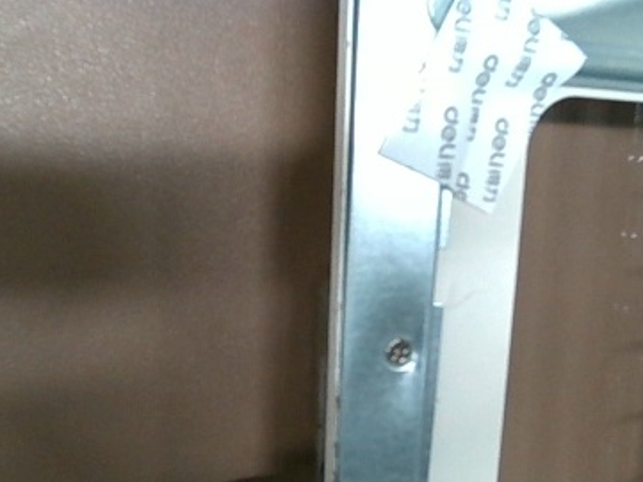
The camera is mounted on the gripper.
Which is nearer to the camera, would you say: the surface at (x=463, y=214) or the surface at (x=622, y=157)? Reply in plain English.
The surface at (x=463, y=214) and the surface at (x=622, y=157) differ in depth, and the closer of them is the surface at (x=463, y=214).
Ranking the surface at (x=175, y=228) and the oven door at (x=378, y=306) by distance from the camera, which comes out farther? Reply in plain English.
Of the pair the surface at (x=175, y=228) and the oven door at (x=378, y=306), the one farther out is the surface at (x=175, y=228).
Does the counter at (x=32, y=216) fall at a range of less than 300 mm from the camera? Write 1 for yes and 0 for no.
1
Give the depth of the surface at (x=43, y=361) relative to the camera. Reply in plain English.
The surface at (x=43, y=361) appears at a camera distance of 139 mm.
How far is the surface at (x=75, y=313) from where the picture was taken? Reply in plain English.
In camera coordinates, the surface at (x=75, y=313) has a depth of 141 mm.
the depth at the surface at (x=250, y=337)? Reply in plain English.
The surface at (x=250, y=337) has a depth from the camera of 157 mm.
